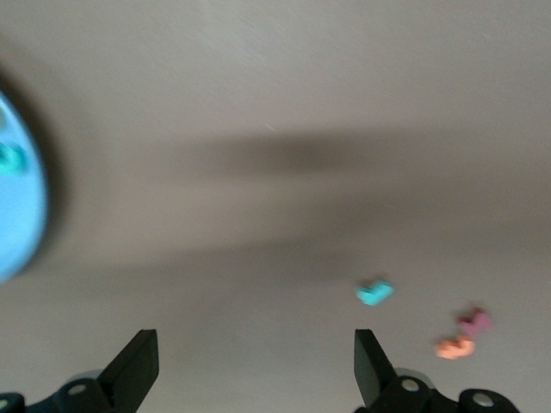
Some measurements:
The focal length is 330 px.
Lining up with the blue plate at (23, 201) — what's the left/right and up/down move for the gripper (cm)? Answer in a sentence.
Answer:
The alignment correction needed for the blue plate at (23, 201) in the end effector's frame is 18.0 cm left and 6.1 cm up.
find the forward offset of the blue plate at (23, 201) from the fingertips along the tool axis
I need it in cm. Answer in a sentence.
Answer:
The axial distance from the jaws to the blue plate at (23, 201) is 8.8 cm.
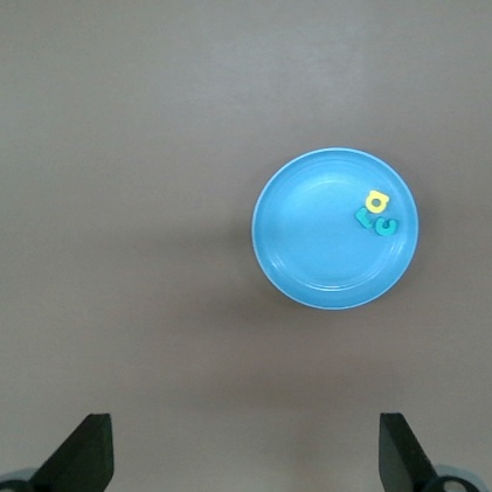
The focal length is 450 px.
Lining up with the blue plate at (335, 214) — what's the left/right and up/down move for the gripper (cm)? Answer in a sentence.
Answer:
The alignment correction needed for the blue plate at (335, 214) in the end effector's frame is 8.3 cm right and 7.3 cm up.
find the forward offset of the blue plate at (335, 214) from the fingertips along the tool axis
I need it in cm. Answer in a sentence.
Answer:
The axial distance from the jaws to the blue plate at (335, 214) is 40.2 cm.
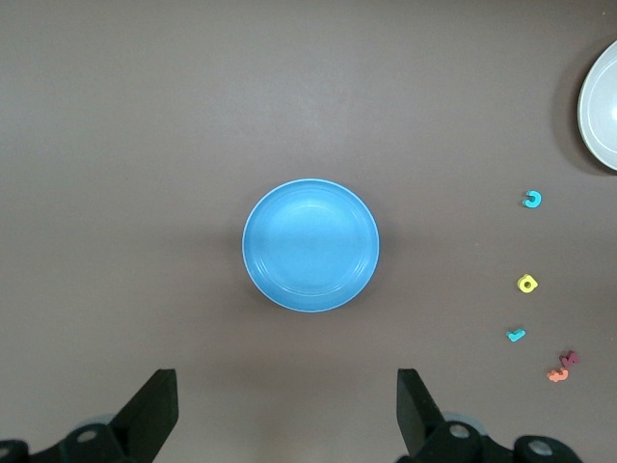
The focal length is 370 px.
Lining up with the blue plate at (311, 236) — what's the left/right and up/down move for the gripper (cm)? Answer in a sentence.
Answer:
The alignment correction needed for the blue plate at (311, 236) in the end effector's frame is 1.0 cm right and 2.6 cm up.
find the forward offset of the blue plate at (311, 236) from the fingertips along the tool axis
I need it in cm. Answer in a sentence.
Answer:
The axial distance from the jaws to the blue plate at (311, 236) is 39.8 cm.
